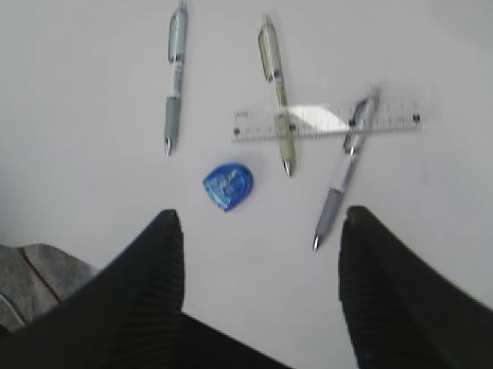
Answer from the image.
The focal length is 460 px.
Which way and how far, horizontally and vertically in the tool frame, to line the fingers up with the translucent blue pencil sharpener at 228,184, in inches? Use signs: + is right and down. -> (-0.9, 5.6)
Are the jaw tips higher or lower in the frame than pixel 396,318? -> higher
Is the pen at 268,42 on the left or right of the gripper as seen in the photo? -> right
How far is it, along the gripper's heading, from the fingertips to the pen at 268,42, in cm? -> 29.9
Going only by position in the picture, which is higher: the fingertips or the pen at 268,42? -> the pen at 268,42
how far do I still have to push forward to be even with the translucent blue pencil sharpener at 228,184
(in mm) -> 246
